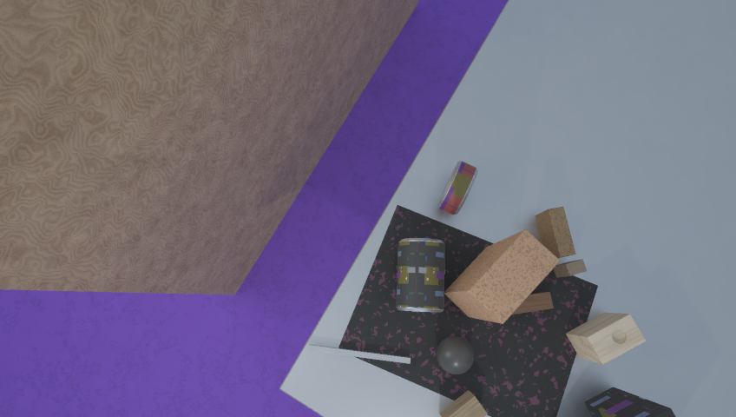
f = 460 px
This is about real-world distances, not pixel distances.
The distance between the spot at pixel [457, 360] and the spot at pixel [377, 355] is 12.8 centimeters.
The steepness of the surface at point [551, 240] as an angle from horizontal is 89 deg.
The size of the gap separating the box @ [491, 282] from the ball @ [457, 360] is 3.5 centimeters.
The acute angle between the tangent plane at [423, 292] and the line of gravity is 89 deg.
